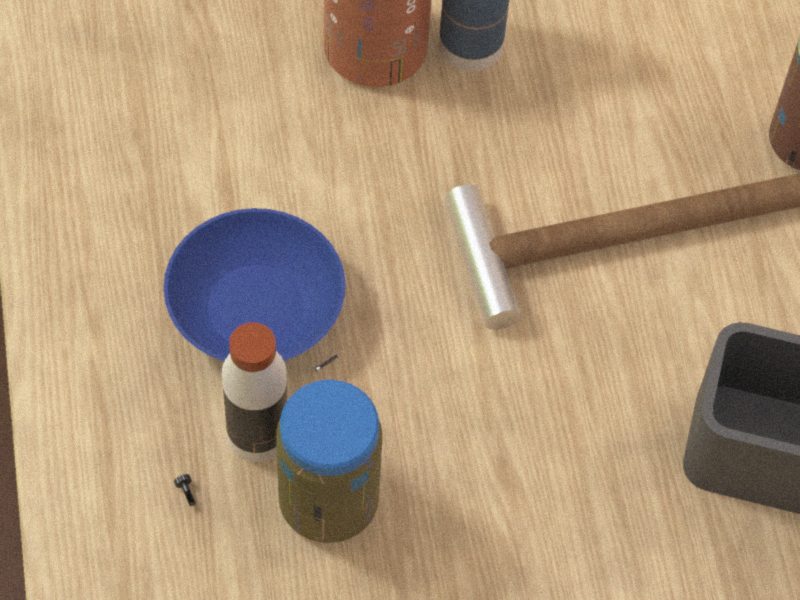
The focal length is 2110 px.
The bottle at (x=253, y=392) lies at a distance from the bowl at (x=254, y=281) of about 0.6 ft.
The z-distance from the camera to the hammer at (x=593, y=233) is 5.1 ft.
Pixel (x=277, y=236) has a depth from the camera of 5.1 ft.
